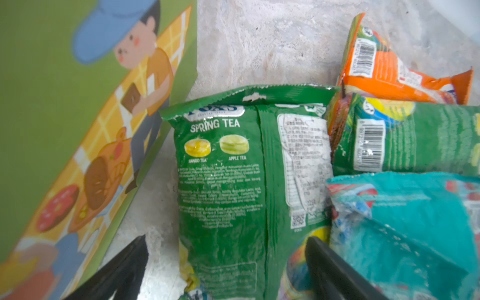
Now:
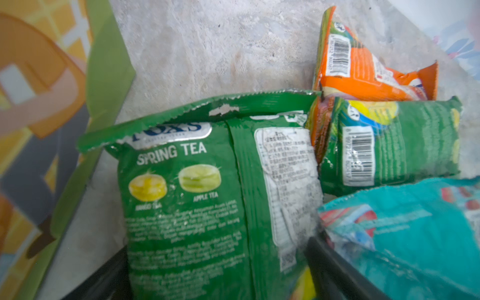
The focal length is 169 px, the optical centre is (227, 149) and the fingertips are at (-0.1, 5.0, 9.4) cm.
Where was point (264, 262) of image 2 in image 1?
[277, 214]
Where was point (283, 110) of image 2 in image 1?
[304, 101]
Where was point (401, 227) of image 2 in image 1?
[398, 204]
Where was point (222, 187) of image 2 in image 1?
[249, 153]
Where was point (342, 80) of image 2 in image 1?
[364, 79]
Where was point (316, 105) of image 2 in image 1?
[337, 101]
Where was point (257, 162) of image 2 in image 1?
[277, 139]
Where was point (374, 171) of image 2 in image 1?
[383, 159]
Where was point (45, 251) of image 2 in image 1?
[131, 193]
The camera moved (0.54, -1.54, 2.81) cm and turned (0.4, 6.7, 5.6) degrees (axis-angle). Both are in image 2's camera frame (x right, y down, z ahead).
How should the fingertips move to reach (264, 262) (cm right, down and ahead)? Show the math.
In image 1: (277, 214)
Lens distortion: small
With the camera's turn undone = (277, 214) rotated by (-0.4, -6.7, -5.6) degrees = (262, 209)
Shift in y = 209 − 262 = -53 px
Pixels from centre = 209 − 149 = 60 px
Depth = (focal length × move down − pixels from centre × move ahead) / shift = (169 × (-1.54) − 60 × 2.81) / (-53) = (-260.26 − 168.6) / (-53) = -428.86 / (-53) = 8.1 cm
Right of the camera ≈ 1.8 cm
Down from the camera ≈ 5.1 cm
From the fingertips = (right, down, depth) − fingertips = (1.8, 5.1, 8.1) − (-0.1, 5.0, 9.4) = (1.9, 0.1, -1.3) cm
Would the fingertips close on that exact spot? yes
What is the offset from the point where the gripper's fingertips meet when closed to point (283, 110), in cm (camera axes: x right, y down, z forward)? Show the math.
In image 1: (304, 101)
Lens distortion: small, but non-square pixels can throw off triangulation
Depth by eye ≈ 10.7 cm
Right of the camera = (x − centre x) × depth / focal length = (283 − 227) × 10.7 / 169 = 3.5 cm
Down from the camera = (y − centre y) × depth / focal length = (110 − 149) × 10.7 / 169 = -2.5 cm
From the fingertips = (right, down, depth) − fingertips = (3.5, -2.5, 10.7) − (-0.1, 5.0, 9.4) = (3.6, -7.5, 1.3) cm
Would the fingertips close on that exact spot? no
